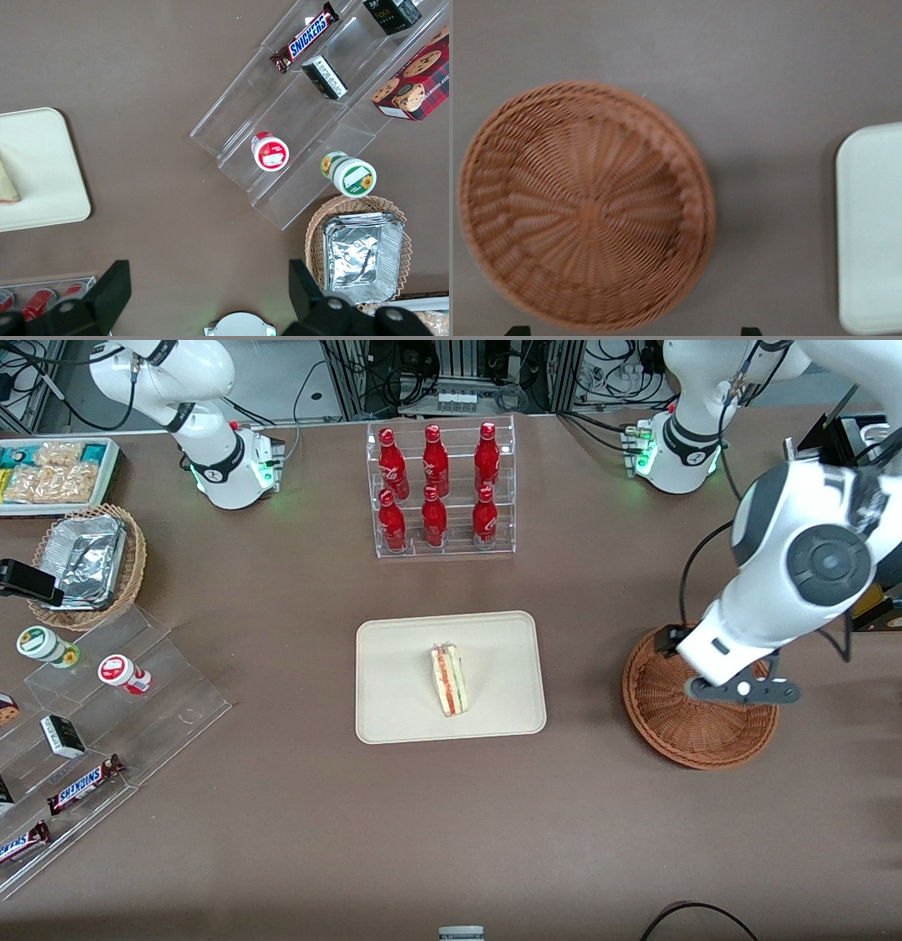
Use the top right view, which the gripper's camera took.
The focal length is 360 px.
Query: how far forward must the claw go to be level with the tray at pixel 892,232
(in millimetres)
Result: Approx. 268 mm.
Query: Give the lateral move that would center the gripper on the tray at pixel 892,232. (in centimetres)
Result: 29.1 cm right.
